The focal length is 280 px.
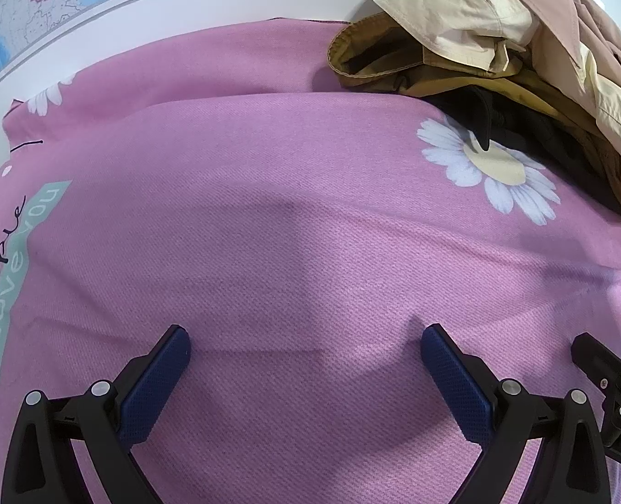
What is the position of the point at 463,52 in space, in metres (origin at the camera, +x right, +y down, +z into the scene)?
(0.121, -0.155, 0.154)

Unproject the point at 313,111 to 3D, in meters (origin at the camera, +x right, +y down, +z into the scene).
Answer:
(0.003, -0.120, 0.220)

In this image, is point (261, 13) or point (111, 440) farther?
point (261, 13)

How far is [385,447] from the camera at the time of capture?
0.280 ft

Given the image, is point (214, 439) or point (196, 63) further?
point (196, 63)

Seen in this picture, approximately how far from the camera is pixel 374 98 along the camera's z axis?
232 millimetres

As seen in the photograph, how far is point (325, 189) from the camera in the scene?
0.164m

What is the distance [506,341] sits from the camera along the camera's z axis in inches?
4.25

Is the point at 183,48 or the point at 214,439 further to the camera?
the point at 183,48

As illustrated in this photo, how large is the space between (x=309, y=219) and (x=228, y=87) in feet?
0.739

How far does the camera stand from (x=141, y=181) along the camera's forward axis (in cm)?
17.1

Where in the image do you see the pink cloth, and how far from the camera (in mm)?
(259, 230), 145 mm

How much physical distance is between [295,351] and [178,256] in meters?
0.077

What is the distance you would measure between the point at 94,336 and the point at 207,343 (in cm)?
6.2

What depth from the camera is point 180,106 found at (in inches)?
9.13

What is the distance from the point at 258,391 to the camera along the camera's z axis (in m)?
0.099

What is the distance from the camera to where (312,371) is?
10.4 centimetres

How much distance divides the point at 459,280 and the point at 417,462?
8.9 cm
